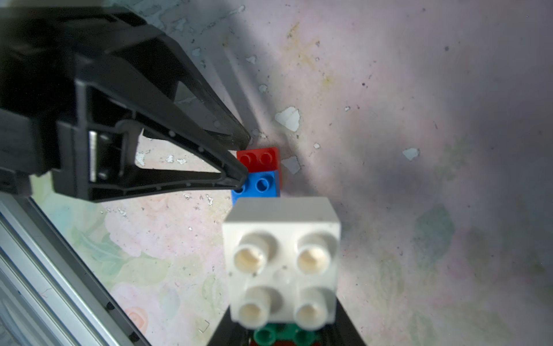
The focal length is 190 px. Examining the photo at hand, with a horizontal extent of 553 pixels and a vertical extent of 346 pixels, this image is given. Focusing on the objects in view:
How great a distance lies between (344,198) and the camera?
0.540ft

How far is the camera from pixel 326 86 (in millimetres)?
158

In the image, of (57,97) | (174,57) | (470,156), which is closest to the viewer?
(57,97)

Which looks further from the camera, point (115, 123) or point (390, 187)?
point (390, 187)

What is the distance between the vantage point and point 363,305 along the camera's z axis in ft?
0.563

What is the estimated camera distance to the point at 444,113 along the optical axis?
15.0 cm

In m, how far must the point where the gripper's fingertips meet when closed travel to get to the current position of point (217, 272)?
0.112

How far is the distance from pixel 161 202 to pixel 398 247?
215 millimetres

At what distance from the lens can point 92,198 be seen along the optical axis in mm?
98

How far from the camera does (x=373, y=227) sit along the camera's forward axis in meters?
0.164

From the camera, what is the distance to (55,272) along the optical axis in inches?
8.19

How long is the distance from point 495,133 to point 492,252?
88mm

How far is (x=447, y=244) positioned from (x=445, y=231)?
0.033 ft

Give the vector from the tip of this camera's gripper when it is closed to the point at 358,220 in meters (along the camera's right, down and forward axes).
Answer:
(0.067, -0.017, 0.070)

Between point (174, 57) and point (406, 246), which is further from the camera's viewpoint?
point (406, 246)

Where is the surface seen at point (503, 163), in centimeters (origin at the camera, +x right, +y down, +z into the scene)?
(17.2, -1.0, 14.9)

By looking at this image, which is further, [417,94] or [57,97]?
[417,94]

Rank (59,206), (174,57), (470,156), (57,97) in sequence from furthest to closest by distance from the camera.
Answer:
(59,206)
(470,156)
(174,57)
(57,97)

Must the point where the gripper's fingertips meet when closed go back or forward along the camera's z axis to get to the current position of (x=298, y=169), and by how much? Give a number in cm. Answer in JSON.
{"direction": "forward", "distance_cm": 7.1}

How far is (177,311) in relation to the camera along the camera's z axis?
0.638ft

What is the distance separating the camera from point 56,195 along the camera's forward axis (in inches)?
7.79

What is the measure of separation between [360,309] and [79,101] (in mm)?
224

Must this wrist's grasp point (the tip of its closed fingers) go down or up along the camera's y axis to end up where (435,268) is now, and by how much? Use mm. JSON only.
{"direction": "down", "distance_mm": 19}

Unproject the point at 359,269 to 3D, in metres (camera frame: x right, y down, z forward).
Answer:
(0.069, 0.074, 0.169)

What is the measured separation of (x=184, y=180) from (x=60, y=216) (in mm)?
193

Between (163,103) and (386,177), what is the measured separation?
0.161 m

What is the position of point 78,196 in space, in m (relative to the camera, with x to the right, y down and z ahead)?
(-0.099, 0.008, 0.096)
